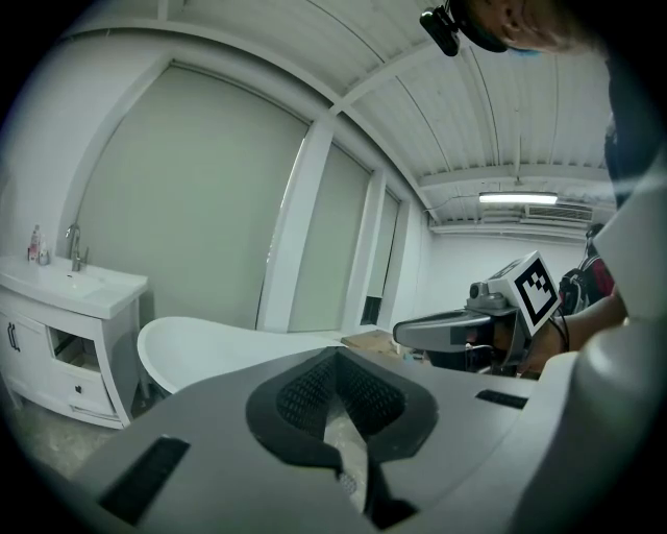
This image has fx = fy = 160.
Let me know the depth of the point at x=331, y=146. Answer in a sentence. The distance from the camera to the point at x=331, y=146 comes out to 149 cm.
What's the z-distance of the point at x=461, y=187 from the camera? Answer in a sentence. The range from the camera to the point at x=461, y=187 is 196 cm.
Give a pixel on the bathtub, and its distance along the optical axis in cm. x=207, y=350, 73 cm
